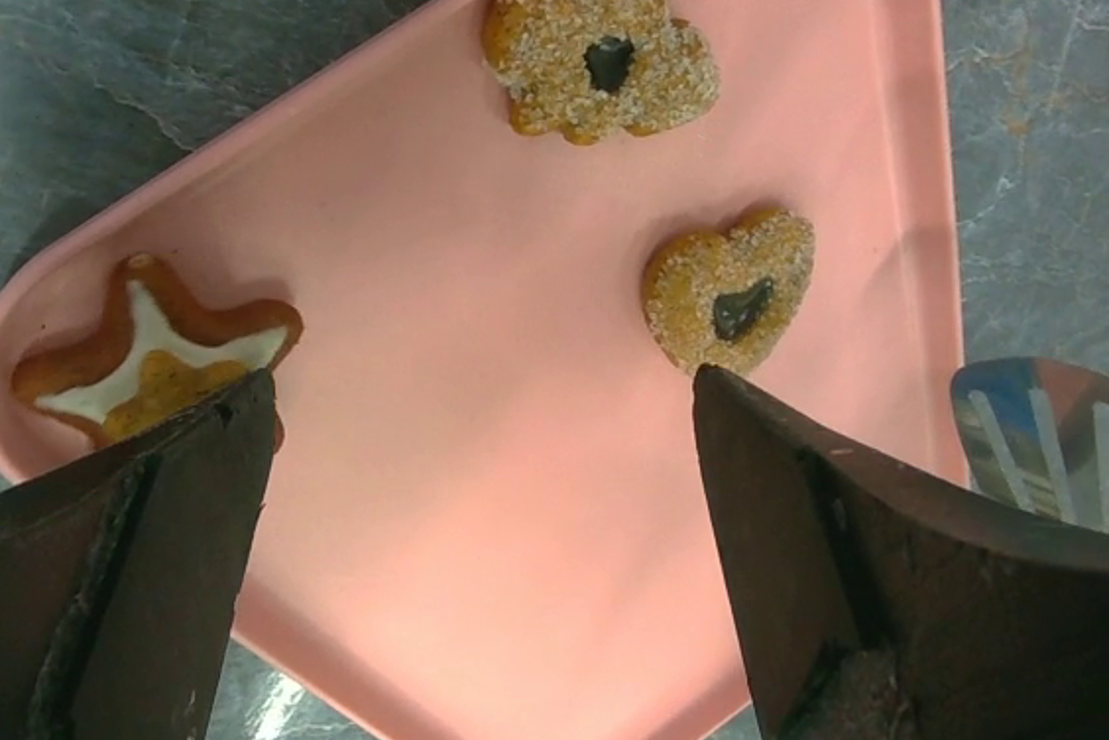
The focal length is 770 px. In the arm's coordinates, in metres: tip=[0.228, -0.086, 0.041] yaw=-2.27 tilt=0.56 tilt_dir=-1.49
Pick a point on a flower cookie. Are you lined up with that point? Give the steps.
Flower cookie: at (590, 58)
Going straight down, the gripper lands at: (424, 318)
Gap right in the image ≈ 0.033 m
Gap up in the image ≈ 0.058 m
Image right, in the arm's axes = (cos(yaw), sin(yaw)) = (cos(-2.27), sin(-2.27)) = (-0.644, -0.765)
Image up, in the arm's axes = (-sin(yaw), cos(yaw)) = (0.765, -0.644)
Move = gap right × image right + gap up × image up = 0.033 × (-0.644, -0.765) + 0.058 × (0.765, -0.644) = (0.023, -0.063) m
Target = tip + move = (0.228, -0.086) + (0.023, -0.063) = (0.251, -0.149) m
Length of the move = √(0.023² + (-0.063)²) = 0.067 m
Lined up (within 0.02 m)? 0.067 ≥ 0.02, so no
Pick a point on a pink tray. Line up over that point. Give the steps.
Pink tray: at (486, 573)
Going straight down, the gripper lands at: (424, 318)
Gap right in the image ≈ 0.016 m
Gap up in the image ≈ -0.091 m
Image right, in the arm's axes = (cos(yaw), sin(yaw)) = (cos(-2.27), sin(-2.27)) = (-0.644, -0.765)
Image up, in the arm's axes = (-sin(yaw), cos(yaw)) = (0.765, -0.644)
Move = gap right × image right + gap up × image up = 0.016 × (-0.644, -0.765) + (-0.091) × (0.765, -0.644) = (-0.080, 0.046) m
Target = tip + move = (0.228, -0.086) + (-0.080, 0.046) = (0.148, -0.040) m
Length of the move = √((-0.080)² + 0.046²) = 0.092 m
Lined up before the move (within 0.02 m)? 0.092 ≥ 0.02, so no
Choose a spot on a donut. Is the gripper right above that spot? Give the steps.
Donut: at (722, 294)
Going straight down, the gripper lands at: (424, 318)
Gap right in the image ≈ 0.076 m
Gap up in the image ≈ -0.005 m, ignoring height (the point only appears above the landing spot because of the viewpoint)
Image right, in the arm's axes = (cos(yaw), sin(yaw)) = (cos(-2.27), sin(-2.27)) = (-0.644, -0.765)
Image up, in the arm's axes = (-sin(yaw), cos(yaw)) = (0.765, -0.644)
Move = gap right × image right + gap up × image up = 0.076 × (-0.644, -0.765) + (-0.005) × (0.765, -0.644) = (-0.053, -0.055) m
Target = tip + move = (0.228, -0.086) + (-0.053, -0.055) = (0.175, -0.141) m
Length of the move = √((-0.053)² + (-0.055)²) = 0.076 m
Lined up (within 0.02 m)? 0.076 ≥ 0.02, so no
